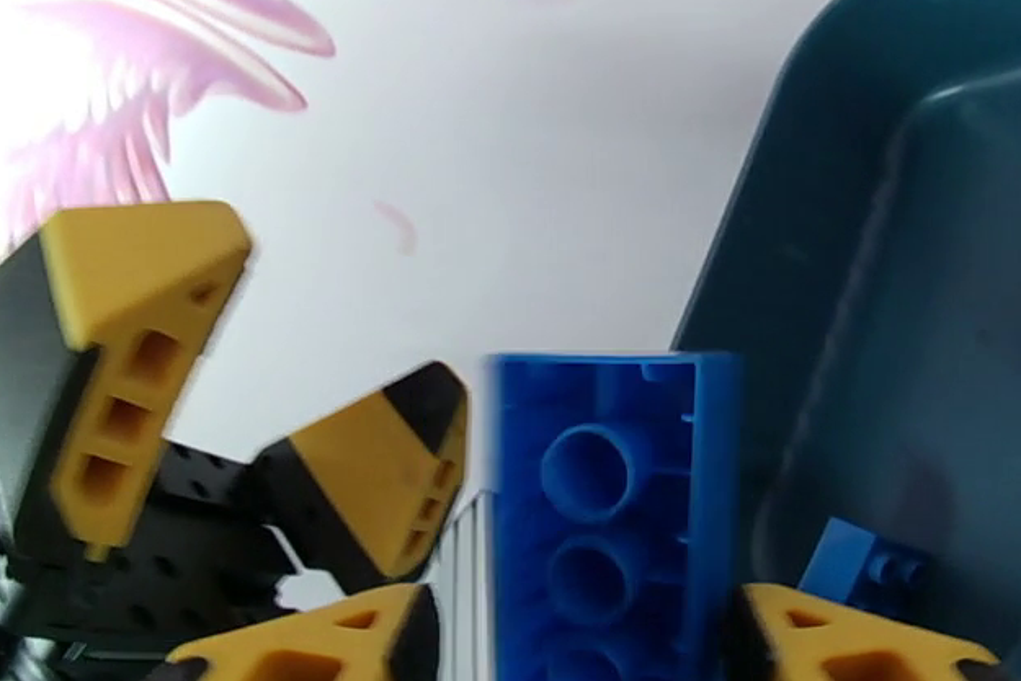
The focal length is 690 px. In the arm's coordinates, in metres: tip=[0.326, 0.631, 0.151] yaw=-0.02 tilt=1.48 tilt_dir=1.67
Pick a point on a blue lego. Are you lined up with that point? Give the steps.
Blue lego: pixel (606, 539)
Going straight down, the gripper lands at: (589, 615)
Offset right in the image ≈ 0.011 m
Offset up in the image ≈ 0.006 m
Image right, in the arm's axes = (cos(yaw), sin(yaw)) = (cos(-0.02), sin(-0.02)) = (1.000, -0.020)
Image up, in the arm's axes = (-sin(yaw), cos(yaw)) = (0.020, 1.000)
Move = offset right · image right + offset up · image up = 0.011 · (1.000, -0.020) + 0.006 · (0.020, 1.000) = (0.011, 0.006) m
Target = tip + move = (0.326, 0.631) + (0.011, 0.006) = (0.337, 0.637) m
Distance to move = √(0.011² + 0.006²) = 0.013 m
Lined up (within 0.02 m)? 0.013 < 0.02, so yes
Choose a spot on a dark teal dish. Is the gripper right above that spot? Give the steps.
Dark teal dish: pixel (966, 263)
Going straight down, the gripper lands at: (589, 615)
Offset right in the image ≈ 0.058 m
Offset up in the image ≈ 0.127 m
Image right, in the arm's axes = (cos(yaw), sin(yaw)) = (cos(-0.02), sin(-0.02)) = (1.000, -0.020)
Image up, in the arm's axes = (-sin(yaw), cos(yaw)) = (0.020, 1.000)
Move = offset right · image right + offset up · image up = 0.058 · (1.000, -0.020) + 0.127 · (0.020, 1.000) = (0.061, 0.126) m
Target = tip + move = (0.326, 0.631) + (0.061, 0.126) = (0.387, 0.757) m
Distance to move = √(0.061² + 0.126²) = 0.140 m
Lined up (within 0.02 m)? 0.140 ≥ 0.02, so no
